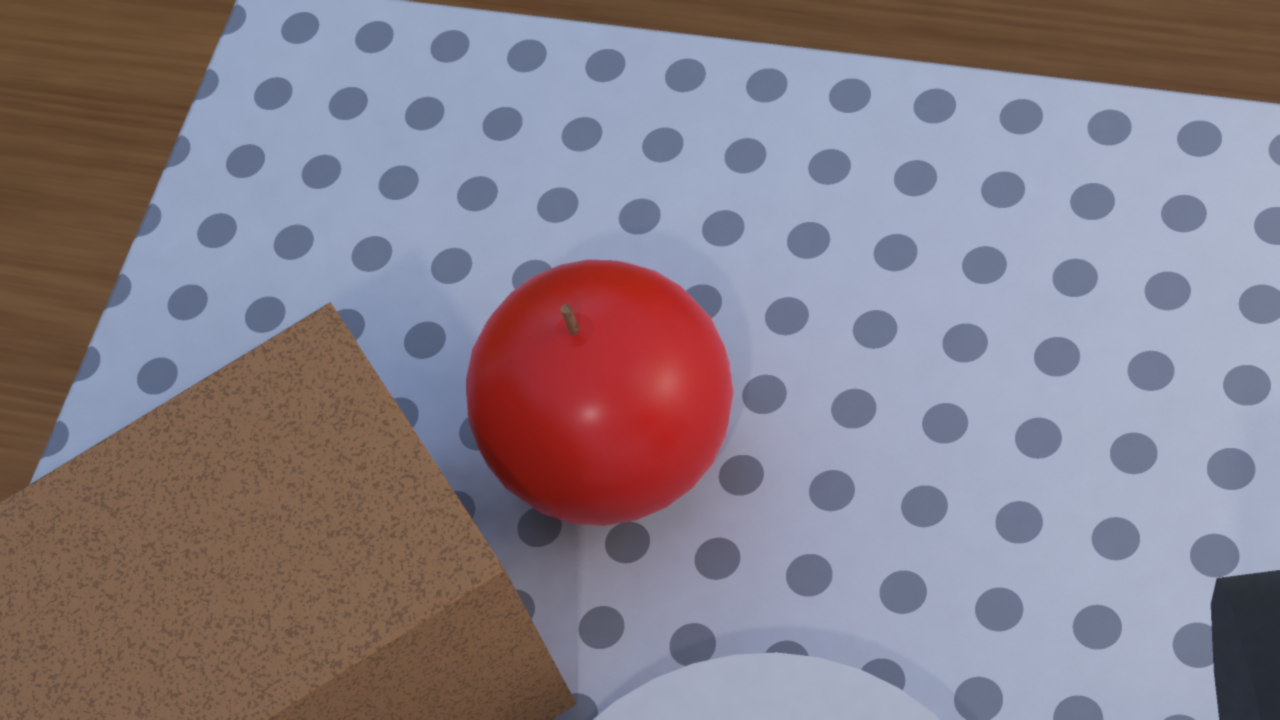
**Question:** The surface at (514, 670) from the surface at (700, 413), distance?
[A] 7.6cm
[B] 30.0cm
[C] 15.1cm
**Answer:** A

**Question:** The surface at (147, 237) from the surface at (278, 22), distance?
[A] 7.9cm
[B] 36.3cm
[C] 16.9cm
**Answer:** A

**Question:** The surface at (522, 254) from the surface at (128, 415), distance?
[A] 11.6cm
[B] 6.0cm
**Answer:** A

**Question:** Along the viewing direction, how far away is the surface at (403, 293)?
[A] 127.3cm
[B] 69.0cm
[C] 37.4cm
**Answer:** B

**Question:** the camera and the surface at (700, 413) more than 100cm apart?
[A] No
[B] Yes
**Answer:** A

